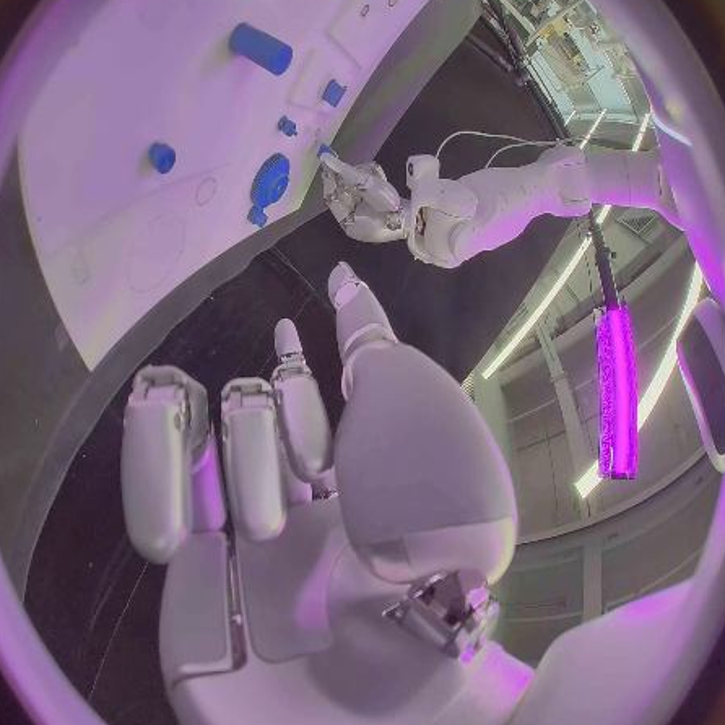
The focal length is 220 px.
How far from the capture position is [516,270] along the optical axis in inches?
42.31

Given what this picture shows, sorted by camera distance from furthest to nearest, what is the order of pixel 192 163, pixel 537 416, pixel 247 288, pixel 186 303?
pixel 537 416, pixel 247 288, pixel 186 303, pixel 192 163

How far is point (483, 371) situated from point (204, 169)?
2.439 m

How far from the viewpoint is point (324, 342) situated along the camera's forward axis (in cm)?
87.4

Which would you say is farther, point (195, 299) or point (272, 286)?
point (272, 286)

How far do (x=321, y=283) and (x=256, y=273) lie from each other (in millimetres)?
293

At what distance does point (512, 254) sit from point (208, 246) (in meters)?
1.395

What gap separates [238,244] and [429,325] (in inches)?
42.95

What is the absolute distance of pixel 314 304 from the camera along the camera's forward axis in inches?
34.81

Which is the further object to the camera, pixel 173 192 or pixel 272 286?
pixel 272 286

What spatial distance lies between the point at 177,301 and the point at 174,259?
6.5cm

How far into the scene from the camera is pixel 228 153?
0.135 meters

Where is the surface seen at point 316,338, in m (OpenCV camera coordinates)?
(-0.184, -0.076, 0.859)

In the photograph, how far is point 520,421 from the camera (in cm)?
223.5

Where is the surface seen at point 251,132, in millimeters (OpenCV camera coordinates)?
(-99, -170, 142)

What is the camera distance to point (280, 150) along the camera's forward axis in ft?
0.662

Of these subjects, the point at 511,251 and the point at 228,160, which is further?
the point at 511,251

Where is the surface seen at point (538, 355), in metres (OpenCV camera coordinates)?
(2.138, -0.078, 2.174)

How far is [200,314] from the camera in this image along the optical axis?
57.9 centimetres

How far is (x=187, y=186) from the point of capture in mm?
117

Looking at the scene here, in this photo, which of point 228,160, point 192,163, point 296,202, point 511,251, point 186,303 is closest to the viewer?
point 192,163

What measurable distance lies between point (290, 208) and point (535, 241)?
1390 mm

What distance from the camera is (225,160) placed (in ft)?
0.449
